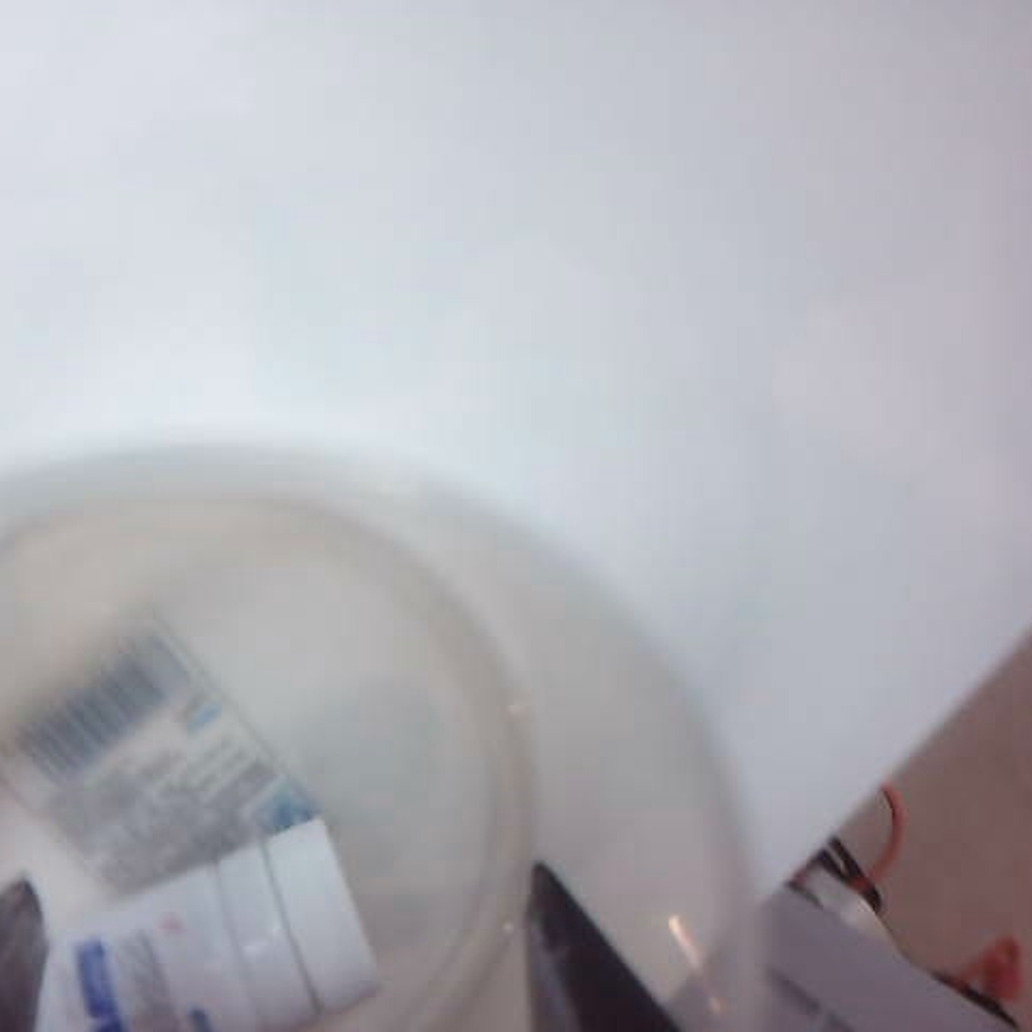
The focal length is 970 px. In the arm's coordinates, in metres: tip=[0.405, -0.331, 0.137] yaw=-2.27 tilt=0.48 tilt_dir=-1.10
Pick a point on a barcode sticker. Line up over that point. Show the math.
Barcode sticker: pixel (140, 764)
Where the gripper would land: (228, 678)
Gap right in the picture ≈ -0.016 m
Gap up in the picture ≈ -0.017 m
Picture right, in the arm's axes = (cos(yaw), sin(yaw)) = (cos(-2.27), sin(-2.27)) = (-0.644, -0.765)
Picture up, in the arm's axes = (-sin(yaw), cos(yaw)) = (0.765, -0.644)
Move = gap right × picture right + gap up × picture up = -0.016 × (-0.644, -0.765) + (-0.017) × (0.765, -0.644) = (-0.003, 0.023) m
New position = tip + move = (0.405, -0.331) + (-0.003, 0.023) = (0.402, -0.308) m
Length of the move = √((-0.003)² + 0.023²) = 0.023 m
Lined up already (within 0.02 m)? 0.023 ≥ 0.02, so no
